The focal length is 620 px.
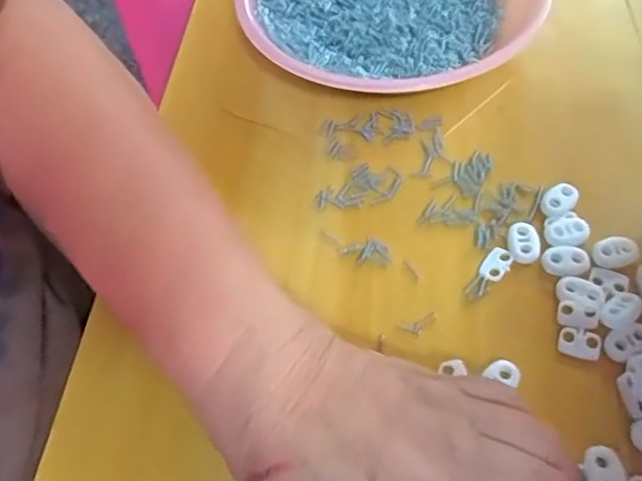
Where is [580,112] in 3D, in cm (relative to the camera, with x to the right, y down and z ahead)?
(15.6, -7.7, 35.6)

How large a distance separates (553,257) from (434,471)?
13.2 cm

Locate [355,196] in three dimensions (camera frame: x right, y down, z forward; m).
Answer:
(0.019, -0.023, 0.329)

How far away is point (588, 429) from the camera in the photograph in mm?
251

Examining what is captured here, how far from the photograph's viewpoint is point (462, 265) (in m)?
0.300

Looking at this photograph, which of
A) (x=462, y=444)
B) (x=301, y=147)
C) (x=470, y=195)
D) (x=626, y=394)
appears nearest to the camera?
(x=462, y=444)

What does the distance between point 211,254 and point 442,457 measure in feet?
0.388

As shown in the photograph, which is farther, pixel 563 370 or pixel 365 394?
pixel 563 370

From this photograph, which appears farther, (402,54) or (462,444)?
(402,54)

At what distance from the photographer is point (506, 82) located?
0.370 metres

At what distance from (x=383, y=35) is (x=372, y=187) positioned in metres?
0.102

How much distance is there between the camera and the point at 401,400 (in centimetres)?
22.4

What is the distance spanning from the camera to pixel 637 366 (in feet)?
0.829

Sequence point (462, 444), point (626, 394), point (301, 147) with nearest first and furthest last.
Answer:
point (462, 444) < point (626, 394) < point (301, 147)

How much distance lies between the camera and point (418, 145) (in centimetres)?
34.5

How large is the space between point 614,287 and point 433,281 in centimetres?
8.5

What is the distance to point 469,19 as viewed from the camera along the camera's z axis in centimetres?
37.5

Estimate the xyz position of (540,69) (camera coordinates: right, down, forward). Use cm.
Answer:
(13.8, -10.7, 37.2)

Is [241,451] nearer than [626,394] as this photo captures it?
Yes

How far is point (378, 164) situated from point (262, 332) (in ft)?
0.445

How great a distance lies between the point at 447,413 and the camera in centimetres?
21.9

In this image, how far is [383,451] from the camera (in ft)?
0.683

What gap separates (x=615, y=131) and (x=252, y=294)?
9.22 inches
